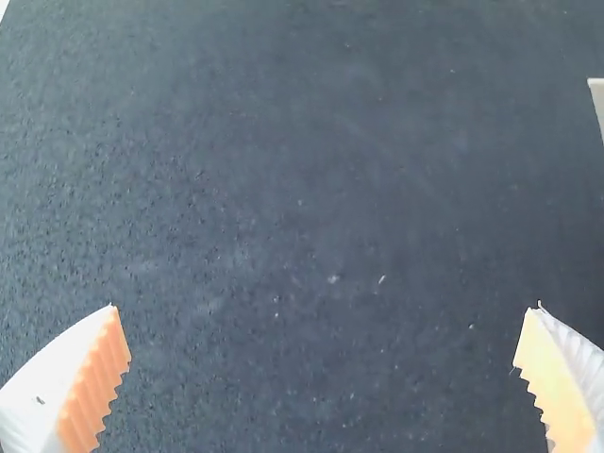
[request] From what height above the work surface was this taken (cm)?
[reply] 27.5cm
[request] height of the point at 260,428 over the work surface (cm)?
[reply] 0.0cm
